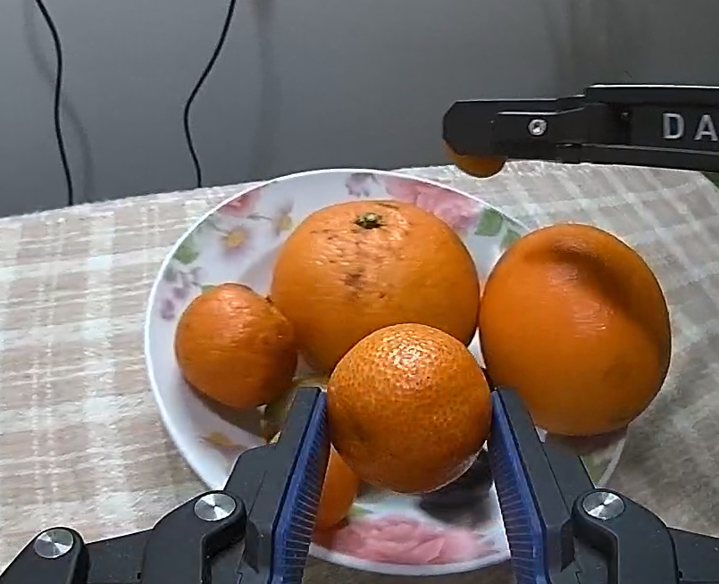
Comparing the small mandarin at pixel [409, 405] with the smaller mandarin at pixel [233, 343], the nearer to the camera is the small mandarin.
The large orange at pixel [373, 280] appears at a camera distance of 6.5 in.
In this photo, of the floral plate at pixel [394, 541] and the spot at [452, 458], the more distant one is the floral plate at pixel [394, 541].
The real-world distance between the floral plate at pixel [394, 541] and the spot at [70, 529] is approximately 3.7 in.
The segment joining the smaller mandarin at pixel [233, 343] and the spot at [146, 335] has a length of 1.5 in.
Of the spot at [146, 335] and the spot at [124, 110], the one in front from the camera's view is the spot at [146, 335].
